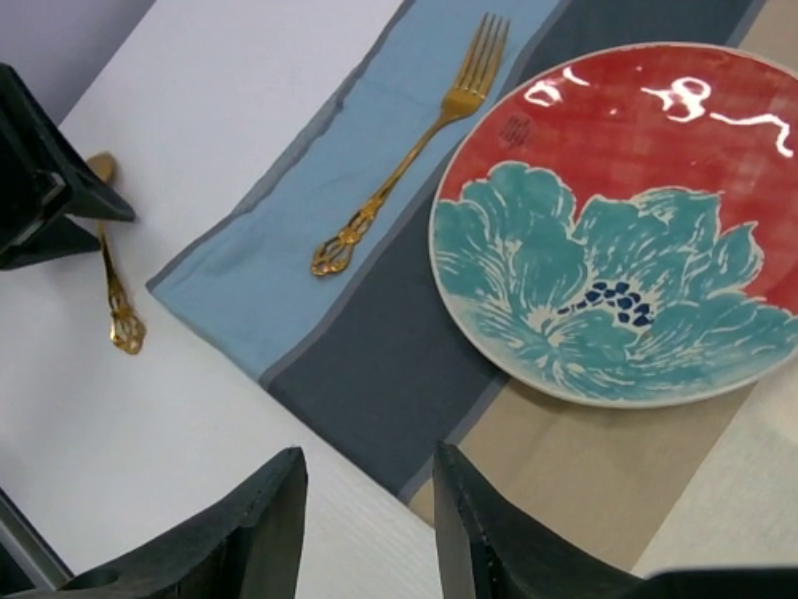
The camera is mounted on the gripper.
Input: Is it a move to the right to line the TCP up with the gold fork at x=481, y=63?
Output: Yes.
Input: My fingers vs the plate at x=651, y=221: how far apart, left to right? No need to be exact.
Output: For the fingers to line up with the plate, the hand should shift 0.15 m to the right.
Input: how much left or right till im lined up with the gold spoon
No need to be exact.
Output: Taken left-right from the claw, the gold spoon is located 0.18 m to the left.
